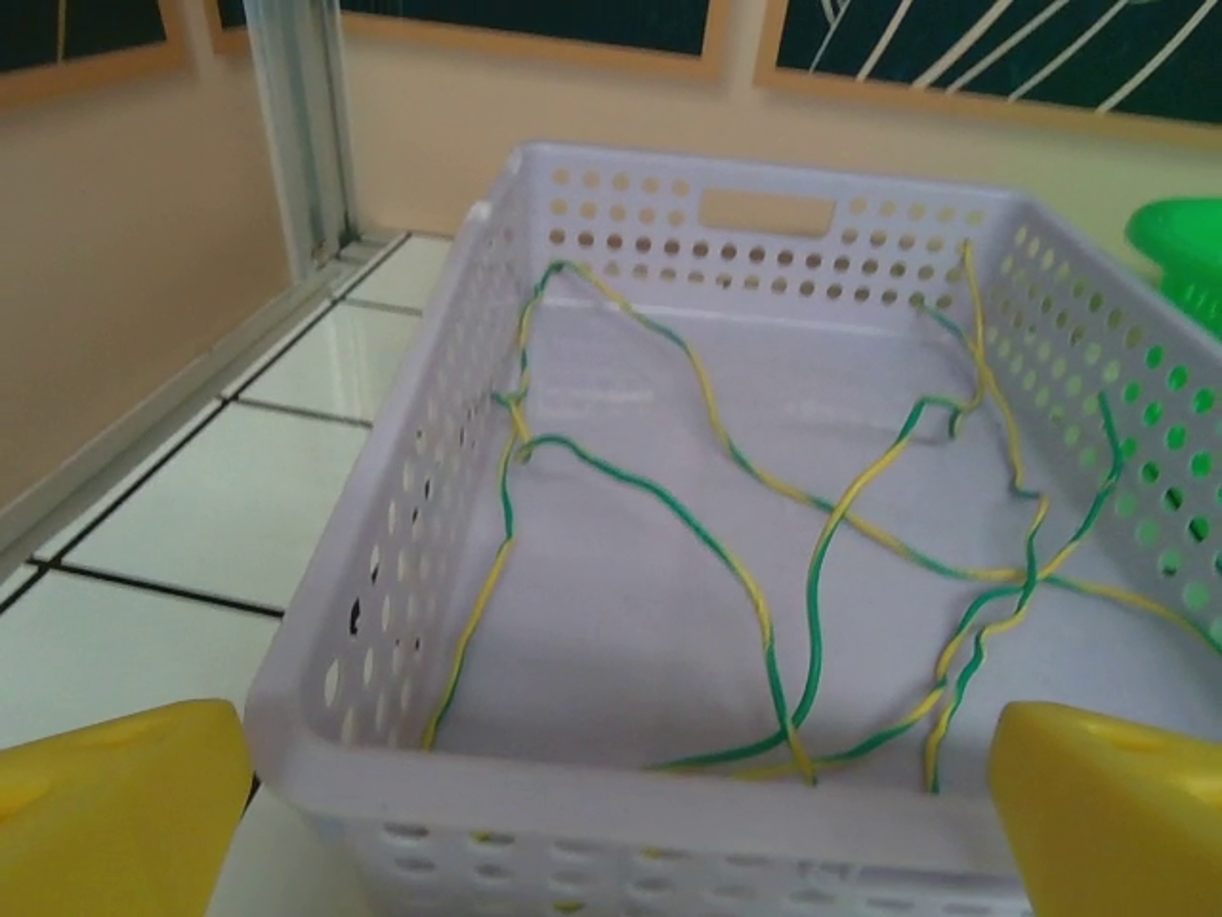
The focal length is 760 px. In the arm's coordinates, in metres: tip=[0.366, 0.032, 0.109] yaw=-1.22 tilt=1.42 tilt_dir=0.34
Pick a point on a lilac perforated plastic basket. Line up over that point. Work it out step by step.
Lilac perforated plastic basket: pixel (411, 574)
Where the gripper would land: (605, 817)
Error right in the picture ≈ -0.046 m
Error up in the picture ≈ 0.082 m
Picture right, in the arm's axes = (cos(yaw), sin(yaw)) = (cos(-1.22), sin(-1.22)) = (0.344, -0.939)
Picture up, in the arm's axes = (-sin(yaw), cos(yaw)) = (0.939, 0.344)
Move = error right × picture right + error up × picture up = -0.046 × (0.344, -0.939) + 0.082 × (0.939, 0.344) = (0.061, 0.071) m
New position = tip + move = (0.366, 0.032) + (0.061, 0.071) = (0.427, 0.103) m
Length of the move = √(0.061² + 0.071²) = 0.094 m
Lined up to begin with (within 0.02 m)? 0.094 ≥ 0.02, so no
